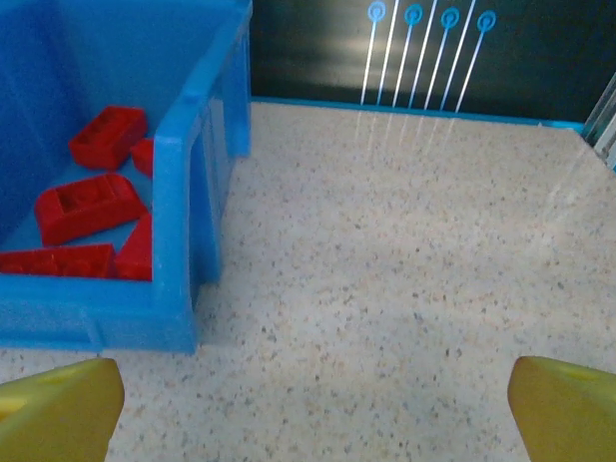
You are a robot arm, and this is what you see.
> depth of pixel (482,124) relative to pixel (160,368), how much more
216 millimetres
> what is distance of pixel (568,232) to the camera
287 millimetres
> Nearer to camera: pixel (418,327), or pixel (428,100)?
Pixel (418,327)
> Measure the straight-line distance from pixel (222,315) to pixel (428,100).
349 millimetres
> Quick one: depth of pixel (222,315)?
217 millimetres
